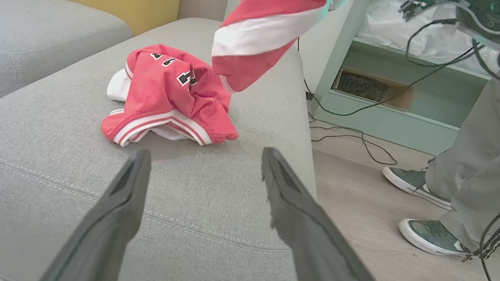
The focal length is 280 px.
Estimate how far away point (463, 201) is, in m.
0.762
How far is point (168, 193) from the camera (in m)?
0.345
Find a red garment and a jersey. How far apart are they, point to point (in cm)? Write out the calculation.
Red garment: at (272, 11), depth ~ 23.5 cm
Jersey: at (170, 97), depth ~ 35.0 cm
Offset in the image plane ~ 12.0 cm
Depth offset = 35.0 - 23.5 = 11.5 cm
Distance = sqrt(offset in the image plane**2 + depth offset**2) = sqrt(12.0**2 + 11.5**2) = 16.6 cm
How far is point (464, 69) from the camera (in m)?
1.194
